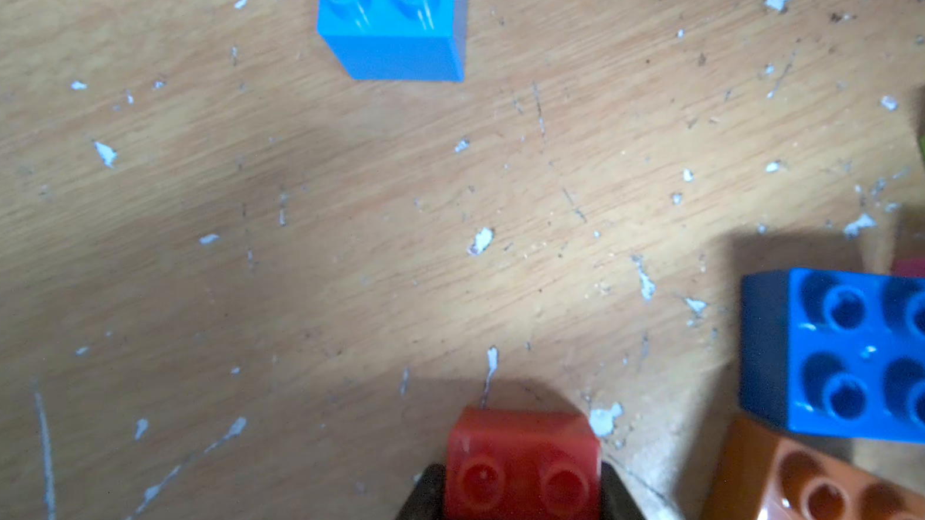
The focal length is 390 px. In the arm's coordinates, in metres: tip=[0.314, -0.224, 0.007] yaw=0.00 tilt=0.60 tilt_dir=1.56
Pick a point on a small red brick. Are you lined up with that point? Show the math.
Small red brick: pixel (523, 452)
Where the gripper would land if lowered straight down: (511, 482)
Gap right in the image: about 0.002 m
Gap up in the image: about 0.012 m
Image right, in the arm's axes = (cos(yaw), sin(yaw)) = (cos(0.00), sin(0.00)) = (1.000, 0.000)
Image up, in the arm's axes = (-sin(yaw), cos(yaw)) = (0.000, 1.000)
Move = gap right * image right + gap up * image up = 0.002 * (1.000, 0.000) + 0.012 * (0.000, 1.000) = (0.002, 0.012) m
Goal = tip + move = (0.314, -0.224) + (0.002, 0.012) = (0.316, -0.212) m
Distance to move = sqrt(0.002^2 + 0.012^2) = 0.012 m
Lined up (within 0.02 m)? 0.012 < 0.02, so yes
